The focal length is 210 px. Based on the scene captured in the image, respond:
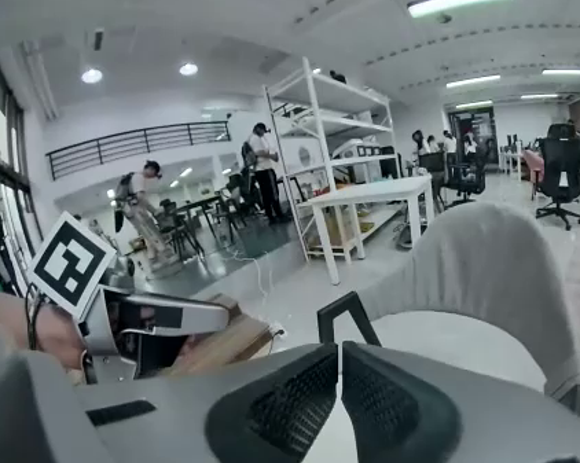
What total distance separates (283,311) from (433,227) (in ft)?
4.656

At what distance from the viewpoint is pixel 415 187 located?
1.059 metres

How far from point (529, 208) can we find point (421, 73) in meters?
3.839

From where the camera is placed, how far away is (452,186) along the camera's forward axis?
2567mm

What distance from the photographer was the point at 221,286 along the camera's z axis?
1857 mm

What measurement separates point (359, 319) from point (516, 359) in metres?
0.924

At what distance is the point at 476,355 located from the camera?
0.653 meters

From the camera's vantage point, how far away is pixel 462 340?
76.9 cm

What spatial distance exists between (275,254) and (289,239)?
31.1 centimetres

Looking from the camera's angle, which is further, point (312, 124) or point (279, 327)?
point (312, 124)

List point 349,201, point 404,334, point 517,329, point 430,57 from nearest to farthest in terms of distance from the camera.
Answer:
point 517,329
point 404,334
point 349,201
point 430,57

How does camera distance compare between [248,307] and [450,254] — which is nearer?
[450,254]

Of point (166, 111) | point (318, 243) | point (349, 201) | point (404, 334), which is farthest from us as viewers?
point (166, 111)

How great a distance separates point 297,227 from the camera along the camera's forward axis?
2382mm

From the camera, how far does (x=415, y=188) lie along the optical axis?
1.042 meters

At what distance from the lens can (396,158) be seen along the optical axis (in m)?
3.049

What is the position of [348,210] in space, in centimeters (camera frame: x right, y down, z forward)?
(59.9, -21.9, 209.4)

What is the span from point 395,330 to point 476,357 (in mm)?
477

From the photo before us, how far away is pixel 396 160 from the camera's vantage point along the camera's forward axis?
305.6cm

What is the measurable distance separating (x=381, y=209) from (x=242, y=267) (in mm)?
2419

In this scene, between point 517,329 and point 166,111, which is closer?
point 517,329

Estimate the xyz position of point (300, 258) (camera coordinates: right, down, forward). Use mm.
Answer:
(116, 325, 2460)

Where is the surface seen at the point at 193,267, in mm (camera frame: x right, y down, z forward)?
(-1197, 423, 2530)
